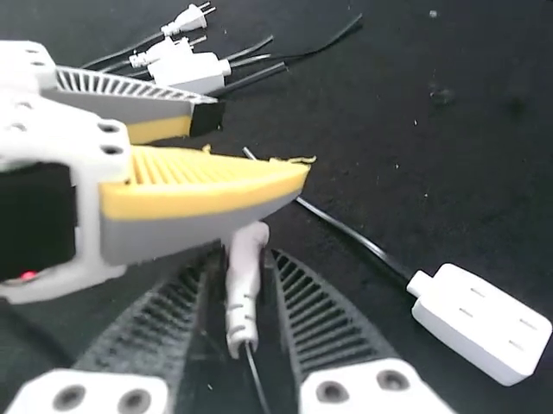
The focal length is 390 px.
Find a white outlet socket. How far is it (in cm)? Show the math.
Pixel: (479, 322)
Edges: (455, 352), (496, 287)
Size in pixels = √((496 - 455)² + (352 - 287)²) = 77 px
True size ≈ 3.3 cm
Depth = focal length × true size / size in pixels = 390 × 3.3 / 77 = 16.7 cm
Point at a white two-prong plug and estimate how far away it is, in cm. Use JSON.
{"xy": [243, 294], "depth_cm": 11.5}
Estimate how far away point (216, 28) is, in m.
0.36
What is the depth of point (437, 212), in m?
0.22
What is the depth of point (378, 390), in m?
0.07
